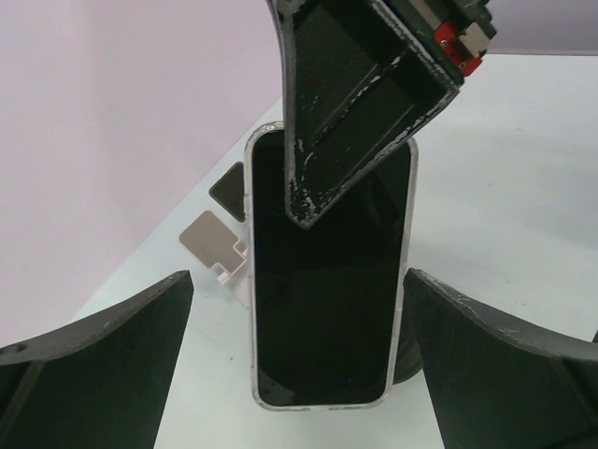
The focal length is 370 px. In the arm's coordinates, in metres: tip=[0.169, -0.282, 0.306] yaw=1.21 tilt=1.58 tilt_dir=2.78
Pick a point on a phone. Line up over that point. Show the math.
Phone: pixel (327, 281)
Where the gripper would land: (333, 314)
Gap right in the image ≈ 0.002 m
Gap up in the image ≈ 0.011 m
Image right, in the arm's axes = (cos(yaw), sin(yaw)) = (cos(1.21), sin(1.21)) = (0.353, 0.936)
Image up, in the arm's axes = (-sin(yaw), cos(yaw)) = (-0.936, 0.353)
Move = gap right · image right + gap up · image up = 0.002 · (0.353, 0.936) + 0.011 · (-0.936, 0.353) = (-0.010, 0.006) m
New position = tip + move = (0.169, -0.282) + (-0.010, 0.006) = (0.159, -0.276) m
Length of the move = √((-0.010)² + 0.006²) = 0.012 m
Lined up to begin with (within 0.02 m)? 0.012 < 0.02, so yes
